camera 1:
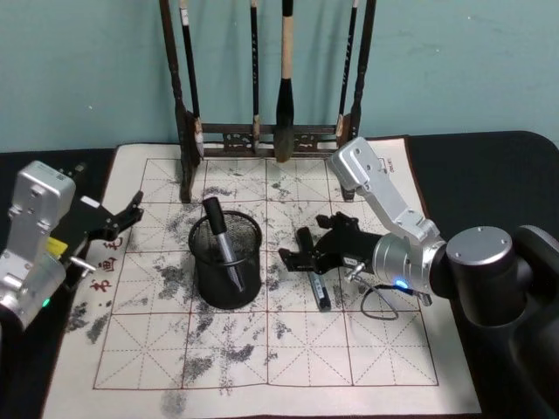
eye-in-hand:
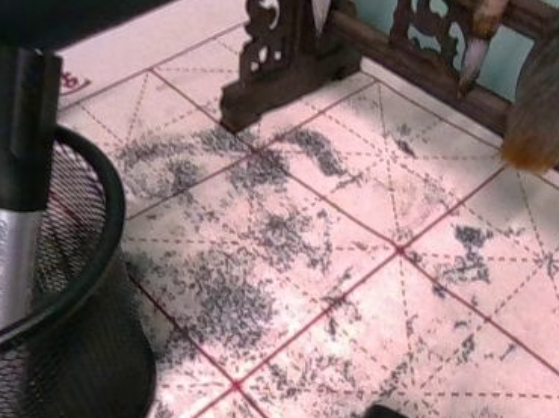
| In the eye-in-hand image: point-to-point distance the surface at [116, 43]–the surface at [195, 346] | 23.2 centimetres |
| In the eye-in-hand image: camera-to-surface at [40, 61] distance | 16.0 centimetres |
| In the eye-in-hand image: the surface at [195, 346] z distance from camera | 23.9 centimetres |
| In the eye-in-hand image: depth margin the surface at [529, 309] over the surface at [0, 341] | 12.6 centimetres |
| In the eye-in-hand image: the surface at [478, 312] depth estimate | 25.5 centimetres |
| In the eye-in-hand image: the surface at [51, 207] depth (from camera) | 21.0 centimetres |
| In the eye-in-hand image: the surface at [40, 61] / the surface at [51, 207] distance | 6.5 centimetres |
